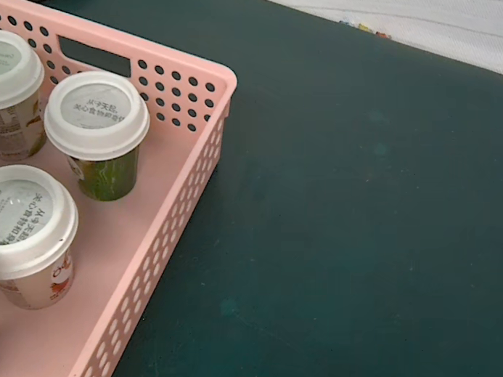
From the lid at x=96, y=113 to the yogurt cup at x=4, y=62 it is 85 millimeters.
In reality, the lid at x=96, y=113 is 72 millimeters wide.
